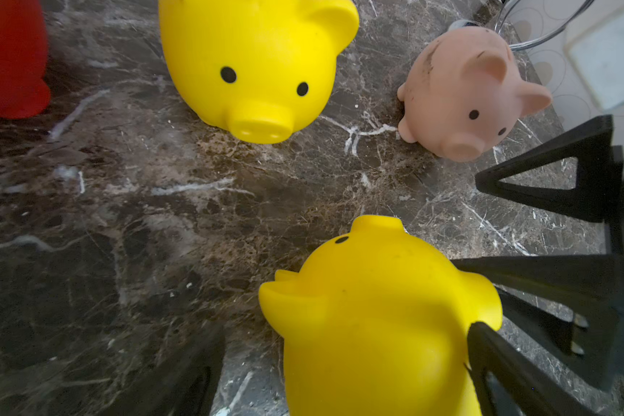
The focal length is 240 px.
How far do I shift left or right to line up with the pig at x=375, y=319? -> right by 1.1 centimetres
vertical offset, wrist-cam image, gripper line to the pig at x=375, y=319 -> up by 1.5 centimetres
